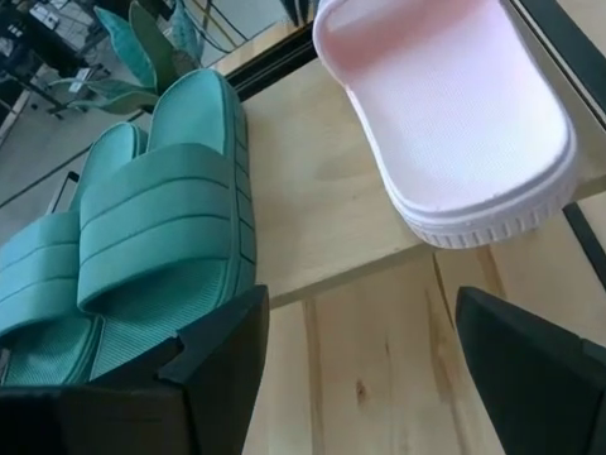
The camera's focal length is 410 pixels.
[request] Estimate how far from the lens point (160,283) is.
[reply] Roughly 234 millimeters
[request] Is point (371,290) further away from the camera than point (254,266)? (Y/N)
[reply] Y
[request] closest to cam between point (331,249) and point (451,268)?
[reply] Point (331,249)
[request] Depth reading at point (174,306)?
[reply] Roughly 225 millimeters
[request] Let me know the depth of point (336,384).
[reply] Roughly 339 millimeters
